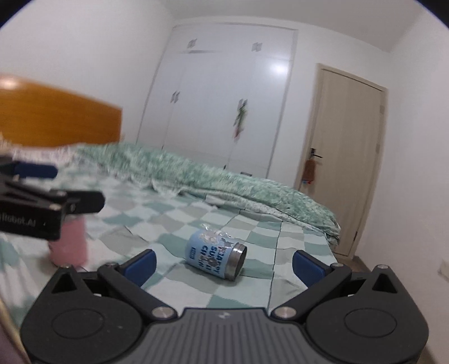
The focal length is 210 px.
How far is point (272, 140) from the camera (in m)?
2.09
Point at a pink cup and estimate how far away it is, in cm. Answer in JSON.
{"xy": [69, 251], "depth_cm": 26.3}
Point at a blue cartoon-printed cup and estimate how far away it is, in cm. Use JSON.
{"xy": [212, 252], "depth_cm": 38.9}
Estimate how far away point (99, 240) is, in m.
0.40
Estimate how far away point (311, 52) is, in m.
1.82
